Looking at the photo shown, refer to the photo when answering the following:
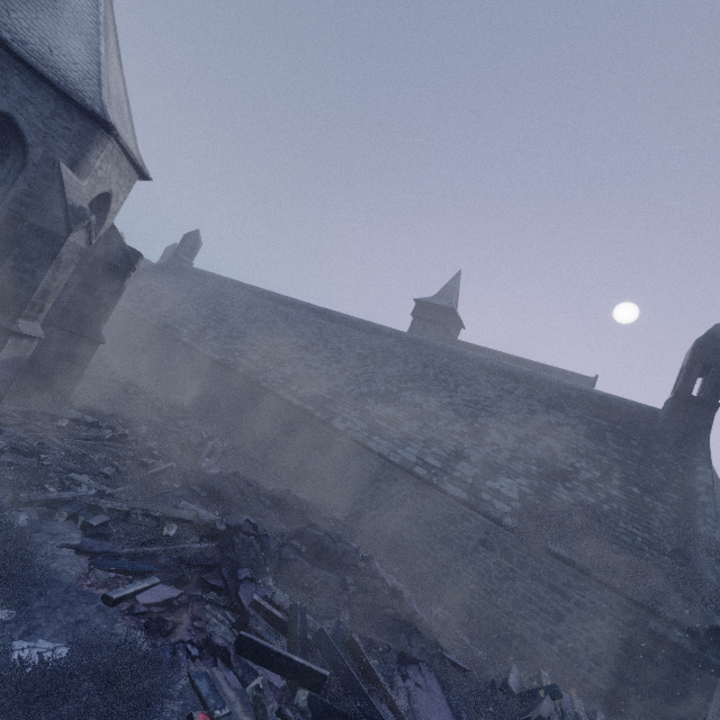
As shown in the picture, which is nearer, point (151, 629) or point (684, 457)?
point (151, 629)

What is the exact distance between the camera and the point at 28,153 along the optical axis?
8.06 metres

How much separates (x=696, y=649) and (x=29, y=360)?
1808 centimetres

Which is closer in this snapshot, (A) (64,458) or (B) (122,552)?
(B) (122,552)

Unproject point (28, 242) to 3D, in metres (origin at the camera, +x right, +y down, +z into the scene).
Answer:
(-7.64, -2.71, 8.30)

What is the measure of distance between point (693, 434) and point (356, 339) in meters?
15.4

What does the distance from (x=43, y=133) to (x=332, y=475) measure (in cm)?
1253

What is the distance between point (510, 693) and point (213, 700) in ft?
18.6

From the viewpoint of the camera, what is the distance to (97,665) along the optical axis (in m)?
3.94

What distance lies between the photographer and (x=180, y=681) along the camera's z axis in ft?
14.9

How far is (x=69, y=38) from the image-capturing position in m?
8.52

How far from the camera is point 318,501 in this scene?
42.3 feet

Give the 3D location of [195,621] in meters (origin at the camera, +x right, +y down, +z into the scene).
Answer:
(-2.46, 3.90, 5.36)

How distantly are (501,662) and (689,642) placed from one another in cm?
394

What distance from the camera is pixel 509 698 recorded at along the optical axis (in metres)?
7.06

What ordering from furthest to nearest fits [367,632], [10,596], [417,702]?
[367,632] → [417,702] → [10,596]

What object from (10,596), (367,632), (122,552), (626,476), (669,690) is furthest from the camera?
(626,476)

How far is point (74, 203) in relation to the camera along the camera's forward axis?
336 inches

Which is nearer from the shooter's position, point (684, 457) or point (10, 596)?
point (10, 596)

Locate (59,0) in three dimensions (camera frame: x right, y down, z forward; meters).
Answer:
(-7.09, -8.46, 8.48)

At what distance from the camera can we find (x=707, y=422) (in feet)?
42.9

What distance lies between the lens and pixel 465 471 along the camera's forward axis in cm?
1190

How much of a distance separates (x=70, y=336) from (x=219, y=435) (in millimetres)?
6912
